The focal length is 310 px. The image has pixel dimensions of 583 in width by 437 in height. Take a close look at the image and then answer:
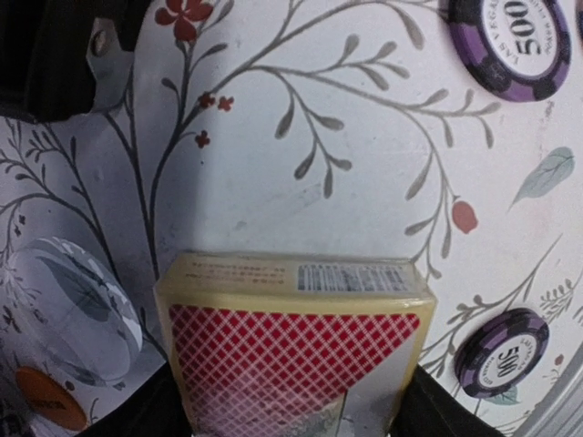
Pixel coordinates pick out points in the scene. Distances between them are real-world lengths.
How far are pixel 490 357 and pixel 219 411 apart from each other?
91 mm

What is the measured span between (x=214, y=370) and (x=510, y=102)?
0.345 feet

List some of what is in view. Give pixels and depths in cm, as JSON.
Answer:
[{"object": "red-backed card deck", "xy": [291, 337], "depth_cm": 6.5}]

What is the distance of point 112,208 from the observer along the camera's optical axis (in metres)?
0.079

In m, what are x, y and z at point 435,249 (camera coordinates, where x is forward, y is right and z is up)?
(0.080, 0.041, -0.010)

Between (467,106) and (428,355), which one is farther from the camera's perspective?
(428,355)

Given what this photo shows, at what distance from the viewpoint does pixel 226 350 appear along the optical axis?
0.220 ft

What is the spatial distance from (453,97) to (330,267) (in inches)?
2.12

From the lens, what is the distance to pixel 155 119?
0.072m

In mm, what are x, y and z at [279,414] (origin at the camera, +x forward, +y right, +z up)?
(73, -3, -55)

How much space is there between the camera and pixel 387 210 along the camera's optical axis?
7.7cm

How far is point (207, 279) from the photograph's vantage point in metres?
0.068

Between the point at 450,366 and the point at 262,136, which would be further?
the point at 450,366

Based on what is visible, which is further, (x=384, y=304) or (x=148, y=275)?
(x=148, y=275)

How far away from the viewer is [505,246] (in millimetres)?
79

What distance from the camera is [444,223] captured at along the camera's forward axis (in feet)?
0.254

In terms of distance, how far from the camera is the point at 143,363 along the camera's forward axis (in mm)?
98

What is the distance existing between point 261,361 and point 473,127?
7.9cm
